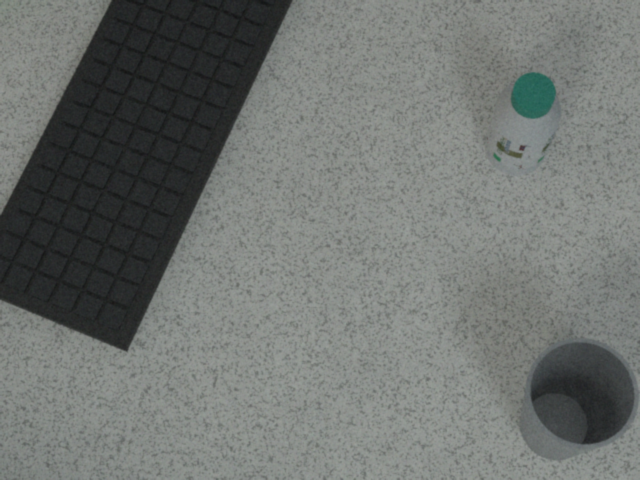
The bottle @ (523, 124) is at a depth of 38.2 inches.
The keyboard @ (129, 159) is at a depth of 40.7 inches.
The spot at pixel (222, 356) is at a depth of 39.5 inches.
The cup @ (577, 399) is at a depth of 38.7 inches.
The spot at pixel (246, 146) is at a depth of 41.5 inches.
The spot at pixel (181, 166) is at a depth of 40.6 inches.
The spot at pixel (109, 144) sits 40.8 inches from the camera.
